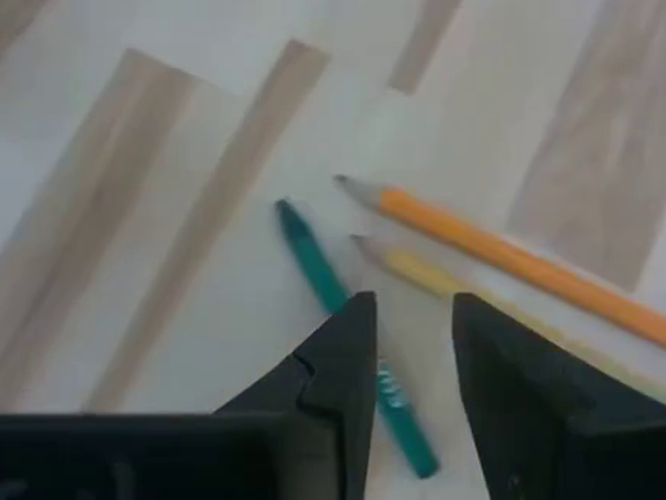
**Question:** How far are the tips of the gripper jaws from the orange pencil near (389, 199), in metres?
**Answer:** about 0.054m

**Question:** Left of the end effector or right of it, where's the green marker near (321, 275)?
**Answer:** left

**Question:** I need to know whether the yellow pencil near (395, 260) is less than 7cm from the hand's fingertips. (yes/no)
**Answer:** yes

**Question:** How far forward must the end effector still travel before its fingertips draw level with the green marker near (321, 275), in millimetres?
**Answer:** about 38mm

